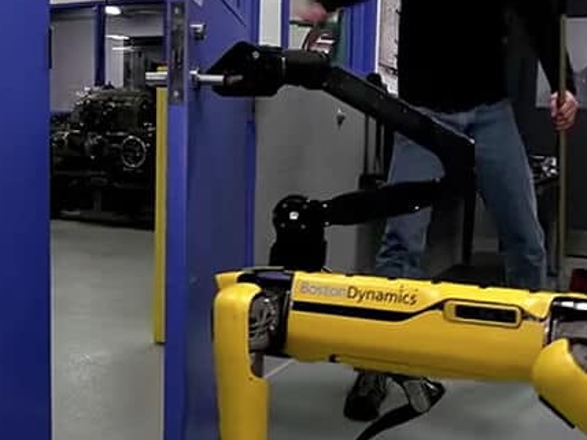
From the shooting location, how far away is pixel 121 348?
2.47 meters

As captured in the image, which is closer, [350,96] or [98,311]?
[350,96]

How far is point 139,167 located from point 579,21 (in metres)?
3.52

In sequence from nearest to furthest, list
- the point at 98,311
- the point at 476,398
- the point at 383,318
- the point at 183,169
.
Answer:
1. the point at 383,318
2. the point at 183,169
3. the point at 476,398
4. the point at 98,311

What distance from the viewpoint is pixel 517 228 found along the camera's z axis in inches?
75.9

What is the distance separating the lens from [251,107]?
1.93 meters

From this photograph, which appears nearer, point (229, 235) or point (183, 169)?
point (183, 169)

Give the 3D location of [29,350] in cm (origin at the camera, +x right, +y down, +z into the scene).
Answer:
(-49, 24, 132)

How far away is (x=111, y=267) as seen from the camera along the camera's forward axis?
13.1 feet

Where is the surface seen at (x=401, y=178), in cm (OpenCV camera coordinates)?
(30, -12, 189)

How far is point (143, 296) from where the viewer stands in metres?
3.30

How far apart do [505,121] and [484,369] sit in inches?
42.8

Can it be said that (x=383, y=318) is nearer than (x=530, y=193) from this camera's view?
Yes

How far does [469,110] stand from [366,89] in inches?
27.5

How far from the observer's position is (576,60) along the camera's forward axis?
4.88m

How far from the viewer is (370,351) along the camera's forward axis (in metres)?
1.05

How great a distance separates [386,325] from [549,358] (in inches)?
9.5

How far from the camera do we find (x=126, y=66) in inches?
305

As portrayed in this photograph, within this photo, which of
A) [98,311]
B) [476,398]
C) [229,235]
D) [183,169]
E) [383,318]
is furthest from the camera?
[98,311]

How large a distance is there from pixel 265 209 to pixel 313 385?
57cm

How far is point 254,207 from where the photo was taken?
79.2 inches

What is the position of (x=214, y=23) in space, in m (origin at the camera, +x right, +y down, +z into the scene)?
(-0.16, -0.40, 1.40)

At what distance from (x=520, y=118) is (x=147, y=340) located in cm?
349
